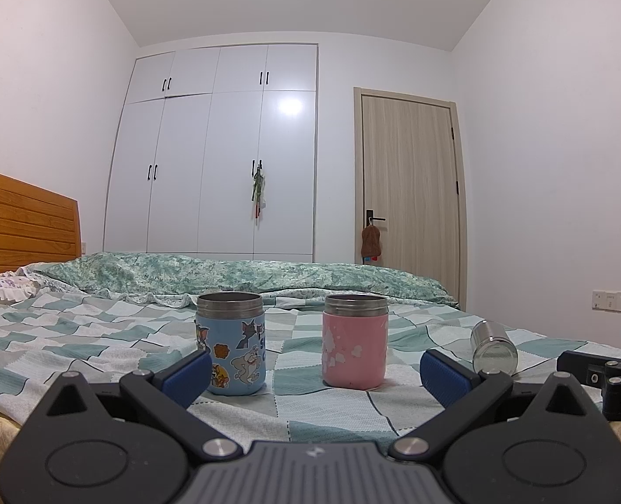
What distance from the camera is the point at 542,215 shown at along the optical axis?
157.3cm

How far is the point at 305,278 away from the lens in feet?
3.903

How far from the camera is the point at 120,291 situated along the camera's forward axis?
112.7cm

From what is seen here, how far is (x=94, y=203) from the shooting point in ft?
7.207

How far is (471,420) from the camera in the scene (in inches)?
2.57

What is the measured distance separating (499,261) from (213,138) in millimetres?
2338

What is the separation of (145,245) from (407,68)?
2.693 meters

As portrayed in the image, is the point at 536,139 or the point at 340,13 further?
the point at 340,13

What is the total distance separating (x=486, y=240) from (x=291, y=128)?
172.8 centimetres

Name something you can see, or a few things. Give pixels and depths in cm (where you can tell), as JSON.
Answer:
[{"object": "pink cup", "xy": [354, 341], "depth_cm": 36.8}, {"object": "blue cartoon cup", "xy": [232, 343], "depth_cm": 33.9}, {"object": "wooden headboard", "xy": [16, 225]}, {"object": "wooden door", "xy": [411, 190], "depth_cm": 246.2}, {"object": "white wardrobe", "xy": [218, 155], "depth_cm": 241.5}]

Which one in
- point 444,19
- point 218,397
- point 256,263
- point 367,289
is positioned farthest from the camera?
point 444,19

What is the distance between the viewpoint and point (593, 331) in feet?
3.628

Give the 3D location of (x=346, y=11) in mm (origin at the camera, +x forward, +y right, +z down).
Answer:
(2243, 291, -2079)

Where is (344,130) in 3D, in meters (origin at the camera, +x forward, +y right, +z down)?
(2.471, 0.260, -0.970)

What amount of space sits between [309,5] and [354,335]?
2843 millimetres

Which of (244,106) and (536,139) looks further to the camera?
(244,106)

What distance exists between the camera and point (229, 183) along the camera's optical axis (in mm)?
2403

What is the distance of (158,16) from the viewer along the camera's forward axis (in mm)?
2112
